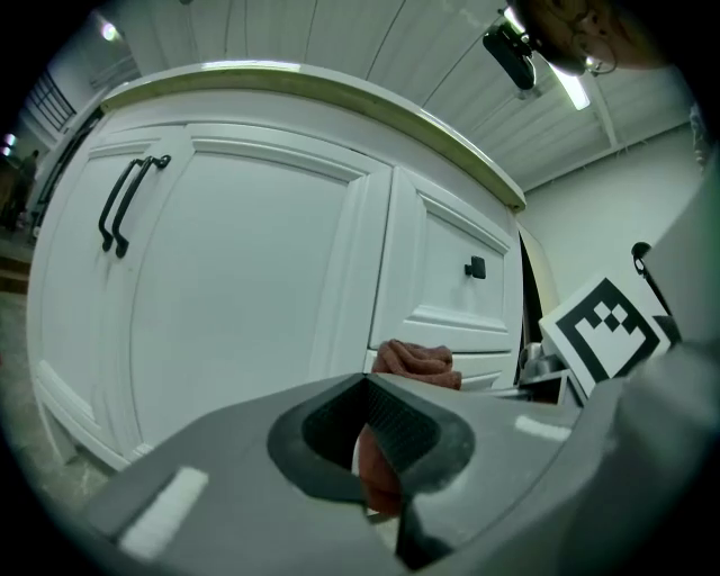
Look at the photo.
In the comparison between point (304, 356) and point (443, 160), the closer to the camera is point (304, 356).
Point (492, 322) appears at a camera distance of 23 cm.
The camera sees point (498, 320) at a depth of 24 cm.
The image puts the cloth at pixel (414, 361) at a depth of 12 cm.
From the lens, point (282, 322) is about 14 cm away.
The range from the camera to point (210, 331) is 12 cm.
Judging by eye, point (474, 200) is 25 cm from the camera.
